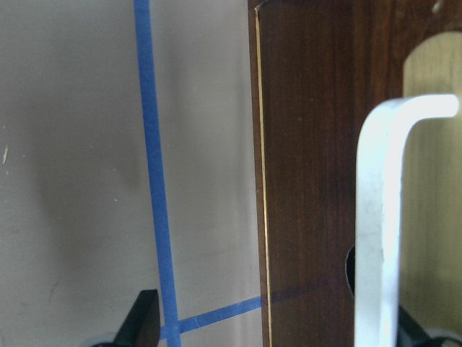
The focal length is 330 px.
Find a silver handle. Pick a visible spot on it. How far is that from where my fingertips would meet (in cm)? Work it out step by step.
Where the fingertips would meet: pixel (258, 295), depth ≈ 16.0 cm
Silver handle: pixel (375, 216), depth ≈ 12.3 cm
Forward = object depth − fingertip depth = 12.3 − 16.0 = -3.7 cm
Right of the fingertips ≈ 4.0 cm
Down from the fingertips ≈ -4.2 cm
Distance = √(forward² + right² + down²) = √((-3.7)² + 4.0² + (-4.2)²) = 6.9 cm
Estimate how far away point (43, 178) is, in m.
0.202
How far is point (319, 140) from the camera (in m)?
0.196
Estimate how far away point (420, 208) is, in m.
0.134
